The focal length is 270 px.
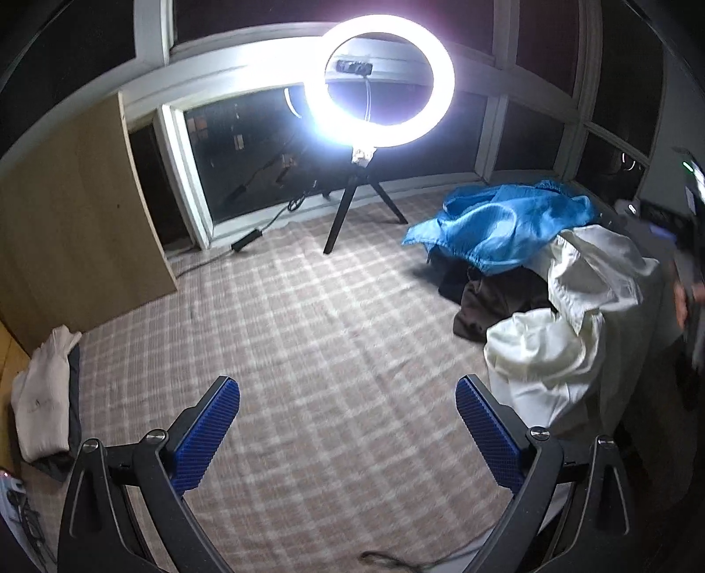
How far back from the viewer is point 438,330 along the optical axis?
0.406m

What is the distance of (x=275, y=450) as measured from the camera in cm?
28.7

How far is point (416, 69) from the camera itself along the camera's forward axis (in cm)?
42.4

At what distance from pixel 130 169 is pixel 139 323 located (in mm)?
290

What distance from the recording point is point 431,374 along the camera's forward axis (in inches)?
13.99

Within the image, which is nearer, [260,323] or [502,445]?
[502,445]

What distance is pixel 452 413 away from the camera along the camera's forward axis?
0.315 m

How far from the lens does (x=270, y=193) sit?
59.9cm

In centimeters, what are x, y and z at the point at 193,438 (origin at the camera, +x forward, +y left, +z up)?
(6.8, 4.9, -4.5)

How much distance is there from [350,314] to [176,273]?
0.390 m

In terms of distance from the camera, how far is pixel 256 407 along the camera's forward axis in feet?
1.066

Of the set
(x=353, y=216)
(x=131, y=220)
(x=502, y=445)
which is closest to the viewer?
(x=502, y=445)

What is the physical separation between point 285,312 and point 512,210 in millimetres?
398

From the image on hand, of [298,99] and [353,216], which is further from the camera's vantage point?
[353,216]

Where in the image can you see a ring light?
[379, 79]

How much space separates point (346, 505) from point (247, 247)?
1.669ft

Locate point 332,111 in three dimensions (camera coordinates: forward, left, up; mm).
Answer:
(403, 27, 331)

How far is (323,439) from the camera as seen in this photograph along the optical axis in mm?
299
